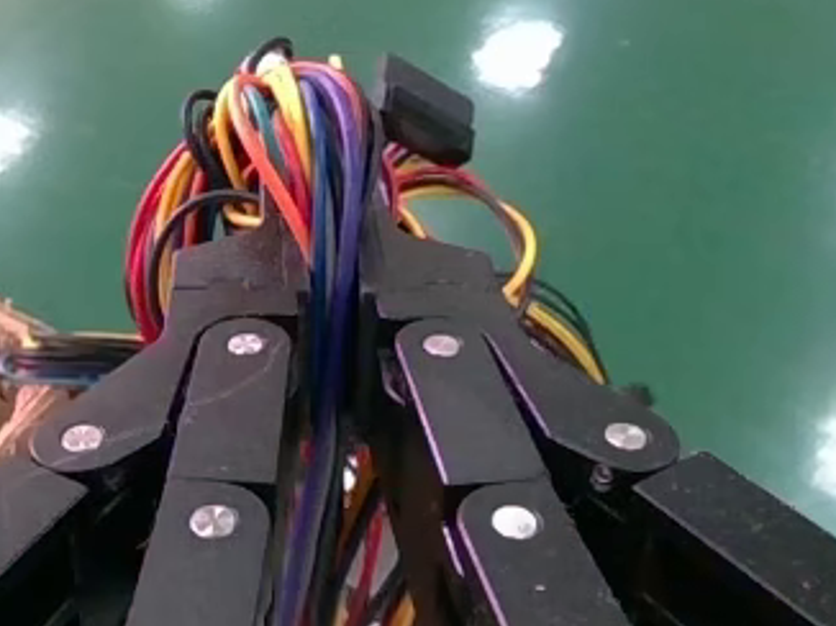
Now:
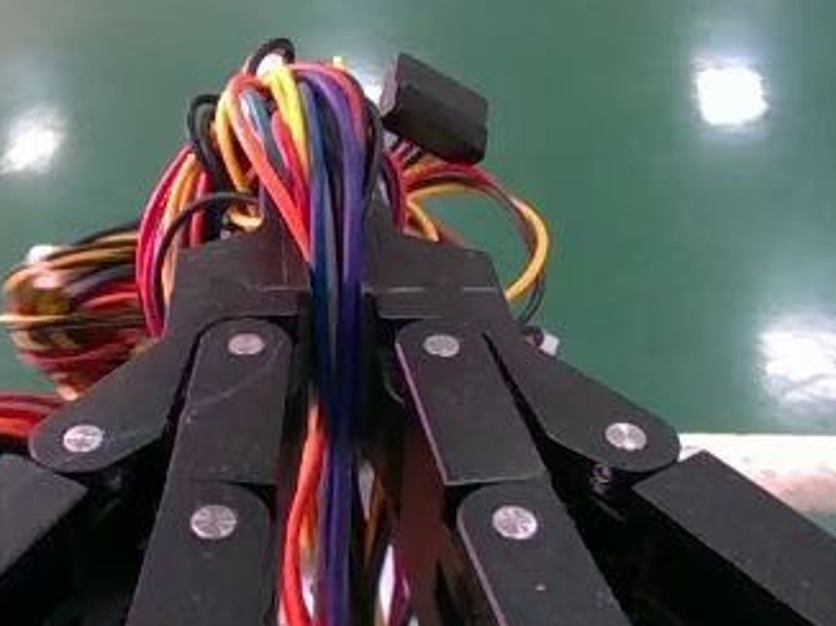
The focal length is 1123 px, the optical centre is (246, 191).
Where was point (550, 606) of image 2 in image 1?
on the gripper
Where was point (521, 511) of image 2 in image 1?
on the gripper
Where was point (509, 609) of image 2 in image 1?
on the gripper
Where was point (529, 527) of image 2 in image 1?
on the gripper
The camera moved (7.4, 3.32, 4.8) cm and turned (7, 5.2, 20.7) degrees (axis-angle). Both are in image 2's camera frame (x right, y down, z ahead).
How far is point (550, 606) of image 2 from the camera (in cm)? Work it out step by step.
Match in image 1: it moves with the camera, so can't triangulate
Estimated depth ≈ 8.0 cm
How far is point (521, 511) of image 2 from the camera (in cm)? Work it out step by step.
Match in image 1: it moves with the camera, so can't triangulate
Estimated depth ≈ 9.0 cm
